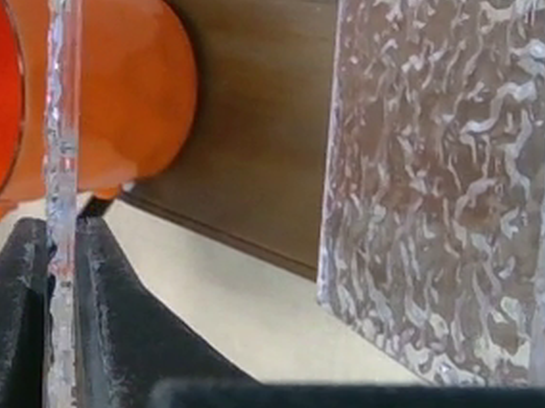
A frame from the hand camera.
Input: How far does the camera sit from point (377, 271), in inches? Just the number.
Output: 8.1
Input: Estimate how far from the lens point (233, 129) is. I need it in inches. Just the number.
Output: 12.8
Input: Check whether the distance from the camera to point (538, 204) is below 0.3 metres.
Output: Yes
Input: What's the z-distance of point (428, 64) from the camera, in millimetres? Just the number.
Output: 179
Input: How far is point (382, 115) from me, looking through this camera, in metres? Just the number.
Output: 0.199
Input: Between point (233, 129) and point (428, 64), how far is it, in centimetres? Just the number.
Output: 15.2
